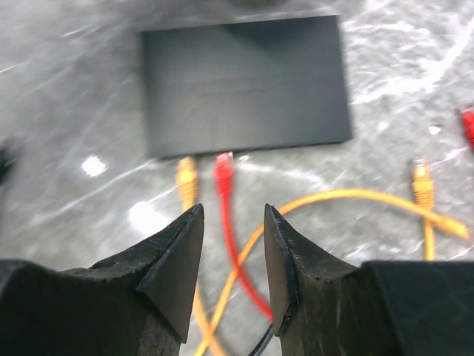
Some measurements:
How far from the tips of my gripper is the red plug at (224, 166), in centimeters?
approx. 8.4 cm
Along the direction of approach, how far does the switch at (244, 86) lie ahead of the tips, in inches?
approx. 4.6 in
